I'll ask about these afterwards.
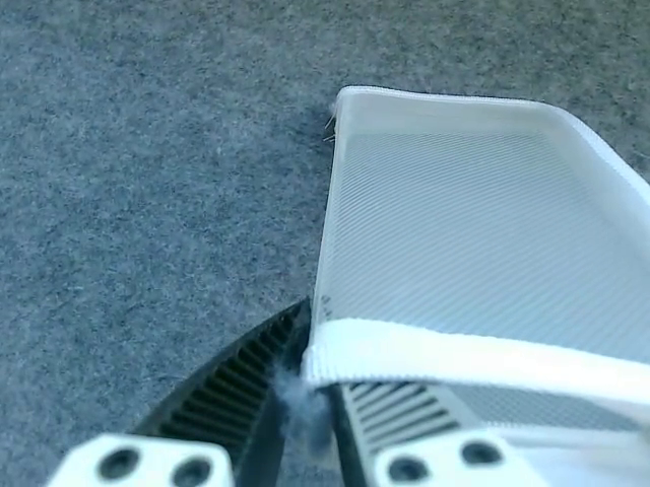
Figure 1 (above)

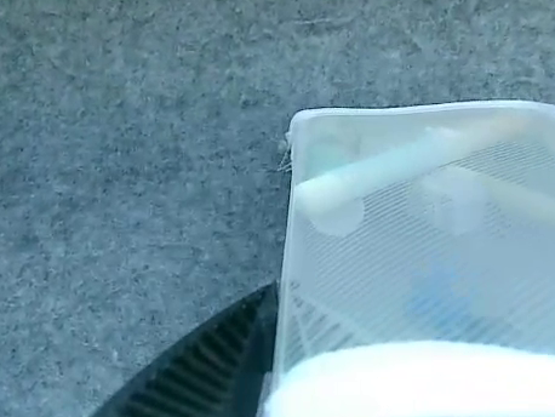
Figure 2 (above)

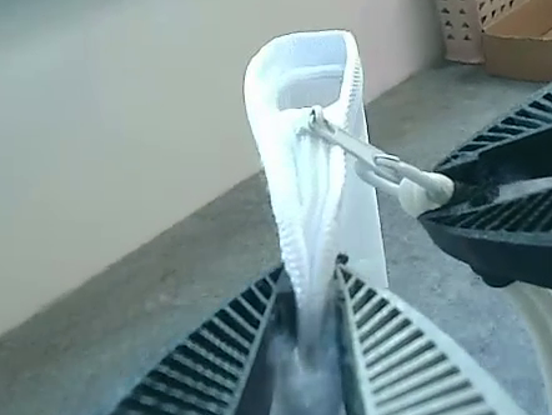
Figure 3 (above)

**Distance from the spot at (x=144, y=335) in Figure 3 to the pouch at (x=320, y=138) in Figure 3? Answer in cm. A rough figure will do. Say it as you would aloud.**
Thirty-five centimetres.

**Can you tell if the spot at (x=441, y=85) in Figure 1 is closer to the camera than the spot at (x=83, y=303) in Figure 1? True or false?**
False.

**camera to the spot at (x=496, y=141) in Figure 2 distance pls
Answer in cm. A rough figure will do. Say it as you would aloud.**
Twenty-six centimetres.

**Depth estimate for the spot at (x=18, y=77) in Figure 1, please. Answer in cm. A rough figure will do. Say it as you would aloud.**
Twenty-nine centimetres.

